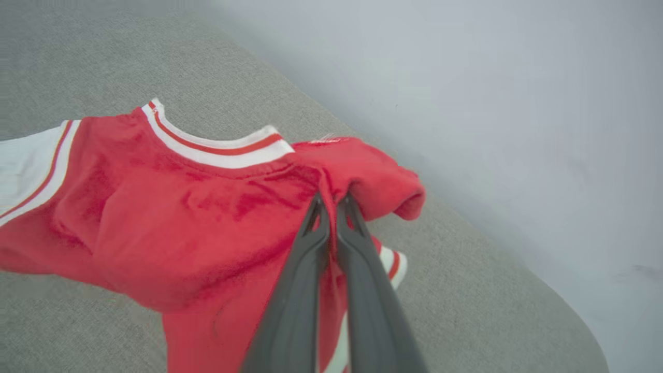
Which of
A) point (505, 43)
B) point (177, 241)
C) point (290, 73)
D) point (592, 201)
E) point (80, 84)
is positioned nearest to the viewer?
point (177, 241)

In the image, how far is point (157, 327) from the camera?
174 mm

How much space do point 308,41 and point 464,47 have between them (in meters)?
0.236

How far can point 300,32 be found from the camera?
406mm

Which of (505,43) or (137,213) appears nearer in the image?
(137,213)

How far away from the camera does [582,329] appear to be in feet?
1.006

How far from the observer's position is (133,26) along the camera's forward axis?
0.947 feet

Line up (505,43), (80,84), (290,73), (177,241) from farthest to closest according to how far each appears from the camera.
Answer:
(290,73) > (505,43) > (80,84) > (177,241)

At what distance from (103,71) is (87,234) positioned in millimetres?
188

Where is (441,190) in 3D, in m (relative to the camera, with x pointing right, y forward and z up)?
(0.207, 0.475, -0.011)

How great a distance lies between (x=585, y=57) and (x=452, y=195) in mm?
271

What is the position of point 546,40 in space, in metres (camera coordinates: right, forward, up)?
(0.223, 0.252, 0.150)

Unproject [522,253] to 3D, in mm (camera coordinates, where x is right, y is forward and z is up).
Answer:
(364, 472, -131)

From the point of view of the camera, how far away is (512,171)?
0.373 metres

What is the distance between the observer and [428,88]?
35.7 centimetres

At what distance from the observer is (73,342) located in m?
0.157

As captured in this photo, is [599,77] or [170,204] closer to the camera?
[170,204]

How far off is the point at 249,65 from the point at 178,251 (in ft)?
0.842

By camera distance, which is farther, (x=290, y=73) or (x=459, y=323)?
(x=290, y=73)

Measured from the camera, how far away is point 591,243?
0.378m

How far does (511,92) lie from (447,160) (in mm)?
142

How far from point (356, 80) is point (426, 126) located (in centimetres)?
13.4

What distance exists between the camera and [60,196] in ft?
0.546
